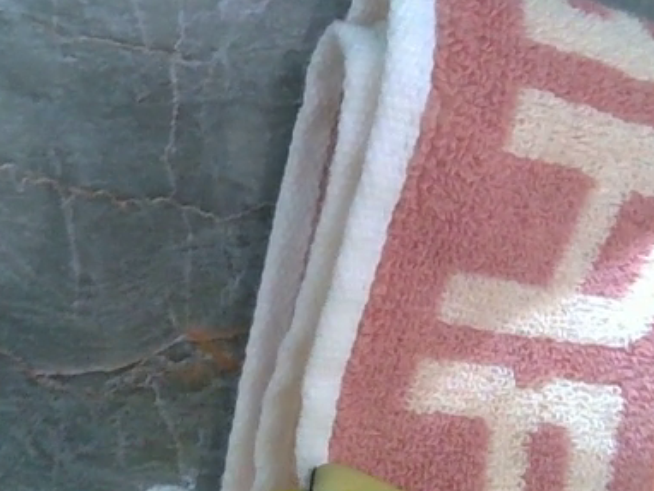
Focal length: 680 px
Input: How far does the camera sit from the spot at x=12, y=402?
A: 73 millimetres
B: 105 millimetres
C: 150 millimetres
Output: B
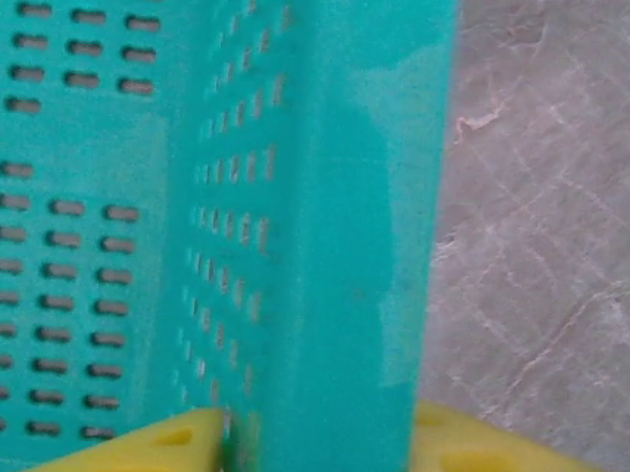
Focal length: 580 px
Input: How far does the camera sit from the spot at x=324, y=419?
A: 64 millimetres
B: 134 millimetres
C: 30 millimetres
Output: A
